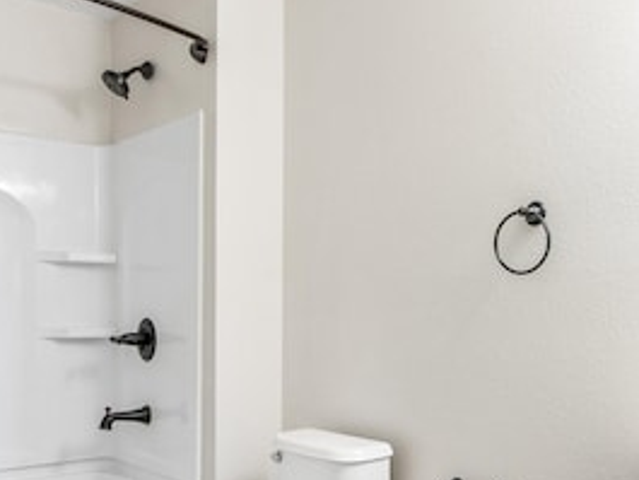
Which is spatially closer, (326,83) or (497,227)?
(497,227)

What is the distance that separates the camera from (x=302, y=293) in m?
2.67

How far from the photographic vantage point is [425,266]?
86.4 inches

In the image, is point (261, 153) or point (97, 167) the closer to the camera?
point (261, 153)

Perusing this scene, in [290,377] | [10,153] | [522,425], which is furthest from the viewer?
[10,153]

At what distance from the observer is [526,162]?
1.92m

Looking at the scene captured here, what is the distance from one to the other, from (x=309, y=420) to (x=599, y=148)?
1.40 metres

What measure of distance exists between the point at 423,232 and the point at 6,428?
2014 millimetres

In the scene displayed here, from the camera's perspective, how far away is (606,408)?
5.48ft

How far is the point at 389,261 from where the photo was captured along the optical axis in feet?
7.61

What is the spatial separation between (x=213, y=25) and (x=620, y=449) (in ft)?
6.52

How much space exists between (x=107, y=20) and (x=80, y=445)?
1.92 metres

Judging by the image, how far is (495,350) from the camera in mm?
1957

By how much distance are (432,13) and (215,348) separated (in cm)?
132

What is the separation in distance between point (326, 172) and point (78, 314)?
1412 millimetres

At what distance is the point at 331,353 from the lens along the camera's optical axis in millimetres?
2515

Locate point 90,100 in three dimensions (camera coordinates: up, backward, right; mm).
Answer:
(612, -3468, -1016)

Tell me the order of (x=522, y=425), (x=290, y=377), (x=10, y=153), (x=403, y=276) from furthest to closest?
1. (x=10, y=153)
2. (x=290, y=377)
3. (x=403, y=276)
4. (x=522, y=425)

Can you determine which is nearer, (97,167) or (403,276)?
(403,276)

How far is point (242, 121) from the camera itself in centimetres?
274

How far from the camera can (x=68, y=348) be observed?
3261 millimetres

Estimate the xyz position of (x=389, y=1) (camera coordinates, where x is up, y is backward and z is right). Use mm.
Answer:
(746, -2399, 231)

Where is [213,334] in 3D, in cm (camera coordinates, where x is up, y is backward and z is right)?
(-34, -261, -37)
